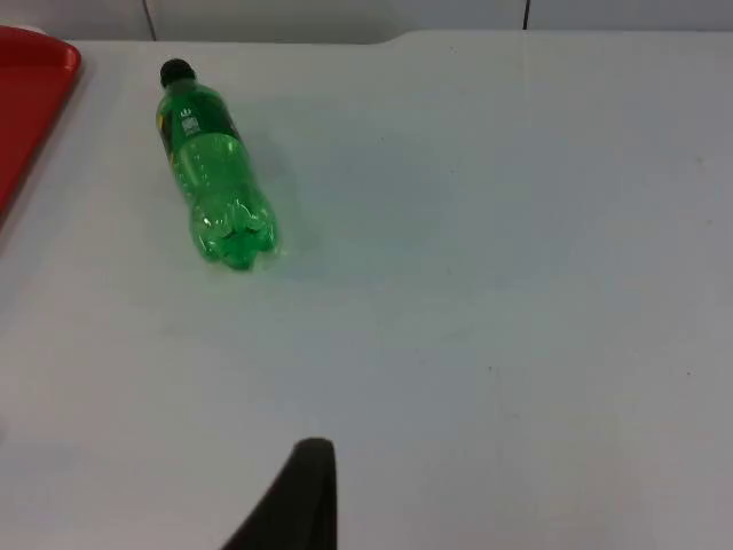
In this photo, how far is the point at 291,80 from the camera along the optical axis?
686 mm

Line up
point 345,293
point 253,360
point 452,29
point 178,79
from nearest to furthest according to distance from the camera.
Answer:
point 253,360 → point 345,293 → point 178,79 → point 452,29

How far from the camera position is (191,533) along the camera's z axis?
40.3cm

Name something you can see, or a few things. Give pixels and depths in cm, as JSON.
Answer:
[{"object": "small bottle", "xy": [212, 172], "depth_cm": 52.2}]

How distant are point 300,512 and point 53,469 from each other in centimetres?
39.9

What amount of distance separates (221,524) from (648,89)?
21.06 inches

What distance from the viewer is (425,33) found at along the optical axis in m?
0.732

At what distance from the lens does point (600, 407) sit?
1.458 feet

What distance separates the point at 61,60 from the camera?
698 mm

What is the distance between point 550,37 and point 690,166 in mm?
221

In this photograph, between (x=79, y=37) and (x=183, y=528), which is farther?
(x=79, y=37)

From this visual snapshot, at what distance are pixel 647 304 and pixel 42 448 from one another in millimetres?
414

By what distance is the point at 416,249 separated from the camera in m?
0.537

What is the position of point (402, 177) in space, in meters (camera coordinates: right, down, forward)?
(0.032, -0.100, 0.591)

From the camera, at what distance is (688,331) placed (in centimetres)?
47.9

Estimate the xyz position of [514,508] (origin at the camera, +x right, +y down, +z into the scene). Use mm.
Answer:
(86, 123, 405)

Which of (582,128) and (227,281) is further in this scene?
(582,128)

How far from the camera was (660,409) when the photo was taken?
0.442 metres
